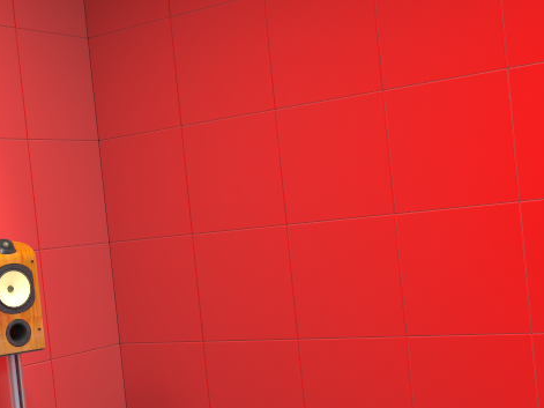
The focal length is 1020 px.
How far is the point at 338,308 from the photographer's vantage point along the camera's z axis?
436 centimetres

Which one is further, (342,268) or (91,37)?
(91,37)

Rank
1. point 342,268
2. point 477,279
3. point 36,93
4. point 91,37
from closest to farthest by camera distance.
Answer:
point 477,279
point 342,268
point 36,93
point 91,37

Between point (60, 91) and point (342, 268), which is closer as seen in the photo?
point (342, 268)

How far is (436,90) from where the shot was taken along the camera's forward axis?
4116mm

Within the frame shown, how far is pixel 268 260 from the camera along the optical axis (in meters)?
4.52

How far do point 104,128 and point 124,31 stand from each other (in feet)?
1.54

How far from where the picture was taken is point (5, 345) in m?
3.58

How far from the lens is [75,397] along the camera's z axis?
183 inches

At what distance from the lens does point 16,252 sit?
12.0 feet

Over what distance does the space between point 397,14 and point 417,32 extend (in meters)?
0.11

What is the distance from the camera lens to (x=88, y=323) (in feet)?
15.7

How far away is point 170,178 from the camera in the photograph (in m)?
4.77

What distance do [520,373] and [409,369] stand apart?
447 mm

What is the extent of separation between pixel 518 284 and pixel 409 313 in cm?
45

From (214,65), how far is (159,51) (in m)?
0.31

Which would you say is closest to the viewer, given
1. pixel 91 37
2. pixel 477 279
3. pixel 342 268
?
pixel 477 279

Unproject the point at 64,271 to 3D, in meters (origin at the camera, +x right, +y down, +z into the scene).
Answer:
(-0.96, 0.31, 4.67)

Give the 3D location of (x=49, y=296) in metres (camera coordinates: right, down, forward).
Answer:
(-1.01, 0.42, 4.56)

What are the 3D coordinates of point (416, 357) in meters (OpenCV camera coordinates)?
(0.58, 0.62, 4.19)

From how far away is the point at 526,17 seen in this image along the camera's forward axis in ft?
12.9

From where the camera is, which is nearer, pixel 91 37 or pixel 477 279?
pixel 477 279

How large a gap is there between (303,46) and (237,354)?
54.6 inches
